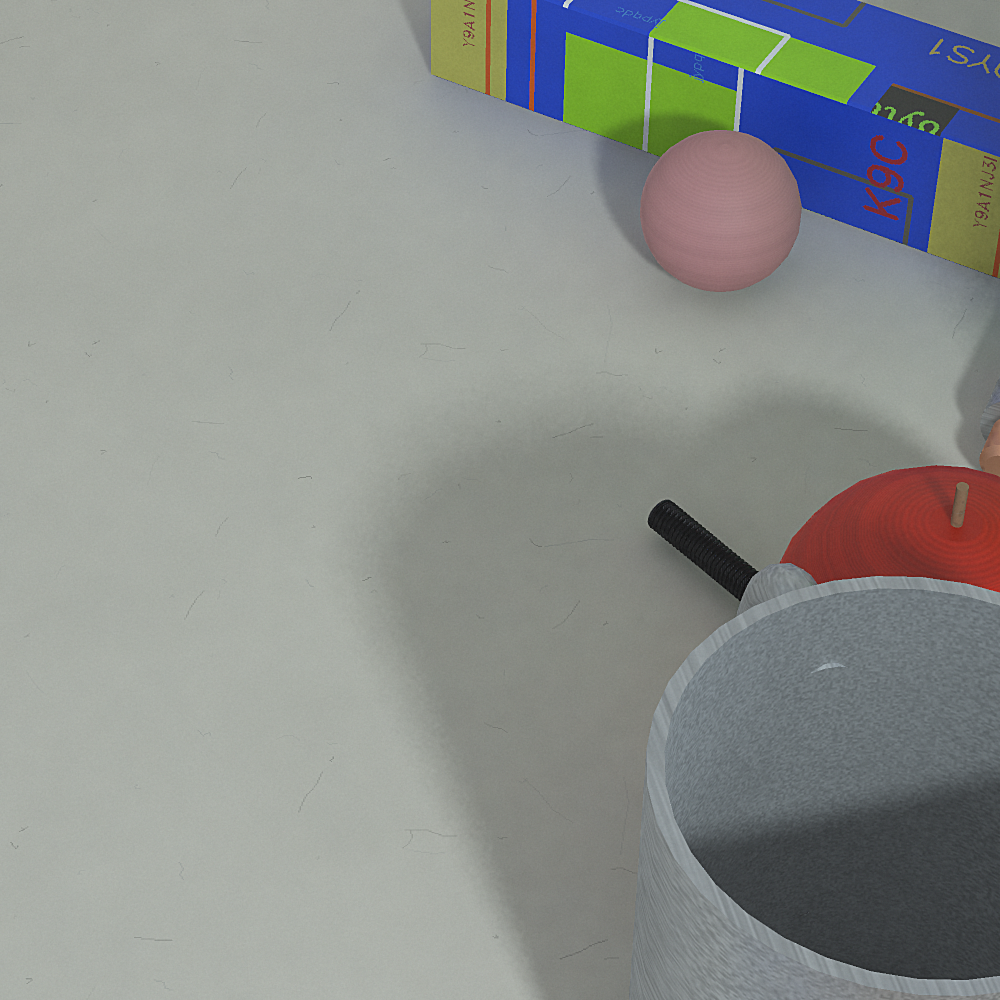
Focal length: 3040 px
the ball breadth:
3.9 cm.
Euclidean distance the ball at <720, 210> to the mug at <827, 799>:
20.7 cm.
